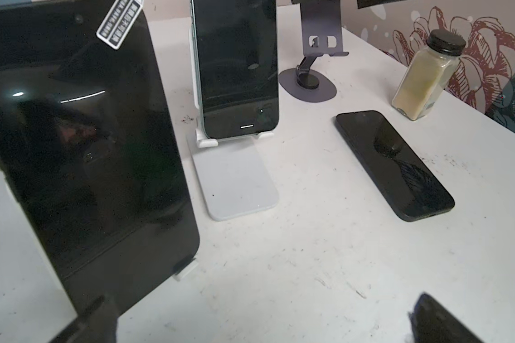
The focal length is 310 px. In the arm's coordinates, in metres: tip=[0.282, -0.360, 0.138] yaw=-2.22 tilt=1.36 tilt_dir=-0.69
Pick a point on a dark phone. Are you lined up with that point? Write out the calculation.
Dark phone: pixel (65, 99)
Spot straight below the gripper: below the picture
Gap right in the picture ≈ -0.084 m
Gap up in the picture ≈ 0.066 m
Picture right, in the arm's axes = (cos(yaw), sin(yaw)) = (cos(-2.22), sin(-2.22)) = (-0.605, -0.797)
Picture up, in the arm's axes = (-sin(yaw), cos(yaw)) = (0.797, -0.605)
Move = gap right × picture right + gap up × picture up = -0.084 × (-0.605, -0.797) + 0.066 × (0.797, -0.605) = (0.103, 0.027) m
New position = tip + move = (0.282, -0.360) + (0.103, 0.027) = (0.385, -0.333) m
Distance to move = √(0.103² + 0.027²) = 0.106 m
Lined up (within 0.02 m)? 0.106 ≥ 0.02, so no
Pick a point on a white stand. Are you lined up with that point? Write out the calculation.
White stand: pixel (238, 188)
Spot straight below the gripper: below the picture
Gap right in the picture ≈ 0.000 m
Gap up in the picture ≈ 0.148 m
Picture right, in the arm's axes = (cos(yaw), sin(yaw)) = (cos(-2.22), sin(-2.22)) = (-0.605, -0.797)
Picture up, in the arm's axes = (-sin(yaw), cos(yaw)) = (0.797, -0.605)
Move = gap right × picture right + gap up × picture up = 0.000 × (-0.605, -0.797) + 0.148 × (0.797, -0.605) = (0.118, -0.090) m
New position = tip + move = (0.282, -0.360) + (0.118, -0.090) = (0.400, -0.450) m
Distance to move = √(0.118² + (-0.090)²) = 0.148 m
Lined up (within 0.02 m)? 0.148 ≥ 0.02, so no
